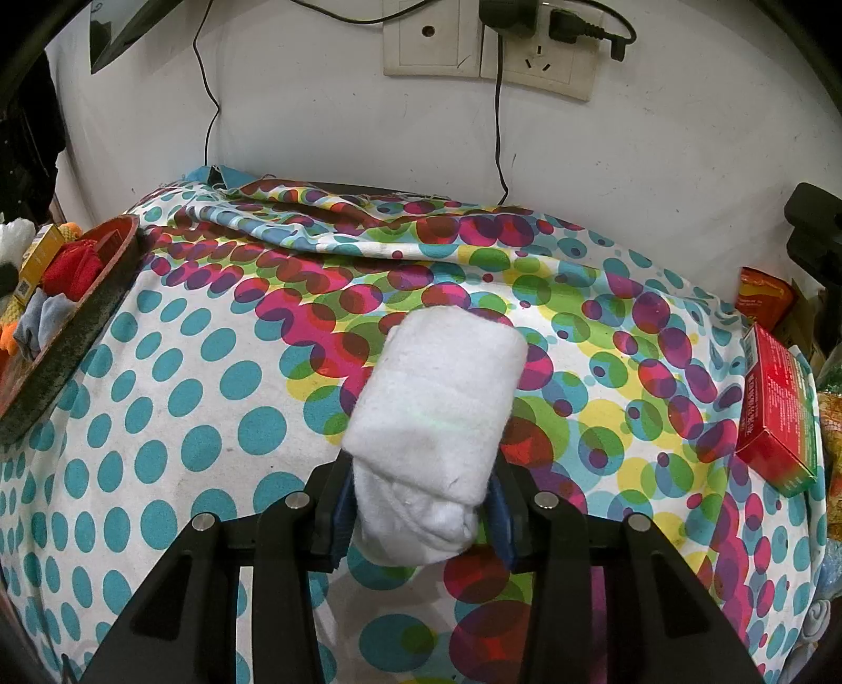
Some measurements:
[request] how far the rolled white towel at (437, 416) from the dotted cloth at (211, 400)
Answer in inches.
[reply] 4.9 inches.
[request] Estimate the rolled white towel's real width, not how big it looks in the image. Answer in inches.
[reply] 1.6 inches.
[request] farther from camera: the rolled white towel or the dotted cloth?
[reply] The dotted cloth.
